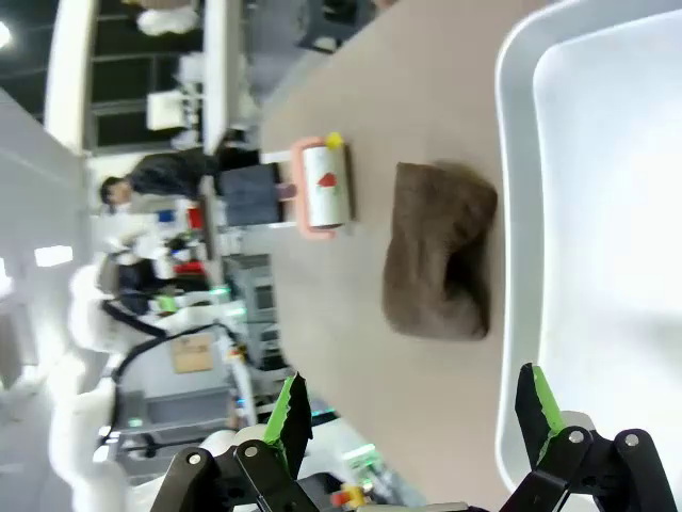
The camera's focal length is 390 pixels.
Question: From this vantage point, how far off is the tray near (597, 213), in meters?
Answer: approx. 0.202 m

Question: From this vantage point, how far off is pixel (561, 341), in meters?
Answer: approx. 0.239 m

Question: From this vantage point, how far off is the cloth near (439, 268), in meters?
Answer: approx. 0.312 m

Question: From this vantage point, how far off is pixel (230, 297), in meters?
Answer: approx. 2.422 m

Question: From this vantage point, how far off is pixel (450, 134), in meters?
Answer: approx. 0.317 m

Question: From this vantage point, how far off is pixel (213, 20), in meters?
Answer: approx. 1.572 m

